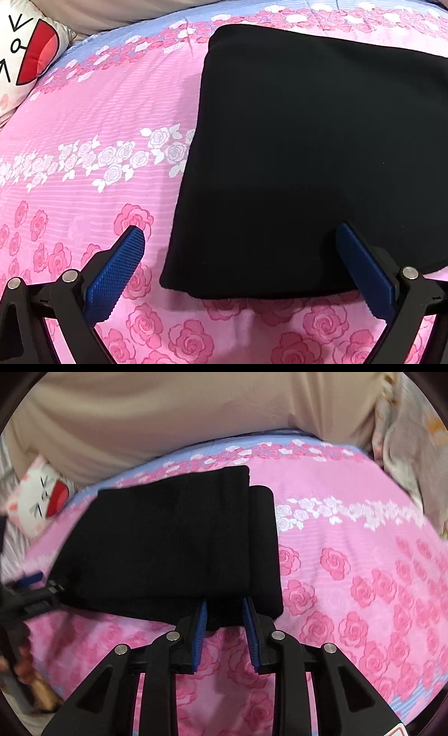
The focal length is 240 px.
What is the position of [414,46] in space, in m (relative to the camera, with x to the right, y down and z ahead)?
(0.287, -0.195, 0.219)

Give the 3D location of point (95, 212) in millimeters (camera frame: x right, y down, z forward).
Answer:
(-116, 30, 190)

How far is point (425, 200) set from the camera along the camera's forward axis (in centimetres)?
9.8

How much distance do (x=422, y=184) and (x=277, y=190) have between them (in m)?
0.091

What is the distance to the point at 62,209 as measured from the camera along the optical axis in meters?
0.202

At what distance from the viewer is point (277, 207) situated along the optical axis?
0.114 m

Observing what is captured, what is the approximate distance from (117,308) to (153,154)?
5.39 inches

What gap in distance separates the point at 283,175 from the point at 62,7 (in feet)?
2.186

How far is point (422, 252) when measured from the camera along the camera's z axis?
8.9cm

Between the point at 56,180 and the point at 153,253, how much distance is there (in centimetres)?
16.8

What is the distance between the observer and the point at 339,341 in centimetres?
10.3

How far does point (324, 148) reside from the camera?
0.121 meters

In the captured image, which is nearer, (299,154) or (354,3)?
(299,154)

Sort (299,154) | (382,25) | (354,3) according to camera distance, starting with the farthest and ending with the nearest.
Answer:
(354,3) → (382,25) → (299,154)

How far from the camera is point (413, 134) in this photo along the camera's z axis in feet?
0.379

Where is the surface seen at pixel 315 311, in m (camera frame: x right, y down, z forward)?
(0.052, 0.079, 0.117)

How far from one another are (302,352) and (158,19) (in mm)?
593

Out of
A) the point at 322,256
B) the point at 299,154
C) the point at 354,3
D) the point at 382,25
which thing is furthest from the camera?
the point at 354,3

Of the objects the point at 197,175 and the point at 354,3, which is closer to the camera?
the point at 197,175

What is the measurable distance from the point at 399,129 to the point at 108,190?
0.239 meters

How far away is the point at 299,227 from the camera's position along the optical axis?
0.108 meters

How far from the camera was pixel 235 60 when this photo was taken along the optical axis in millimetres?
161

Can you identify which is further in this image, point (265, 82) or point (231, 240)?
point (265, 82)
